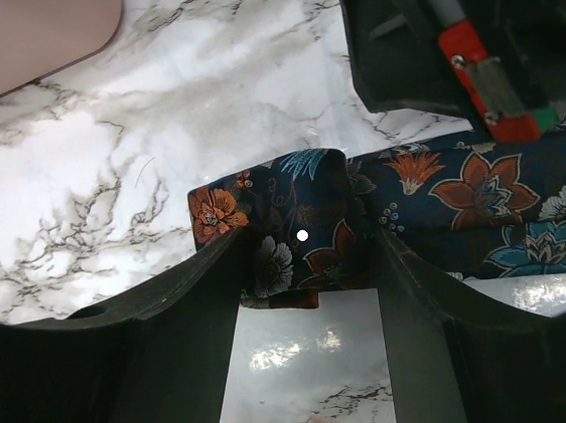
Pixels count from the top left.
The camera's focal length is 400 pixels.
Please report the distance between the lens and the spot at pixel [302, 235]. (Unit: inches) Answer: 4.9 inches or so.
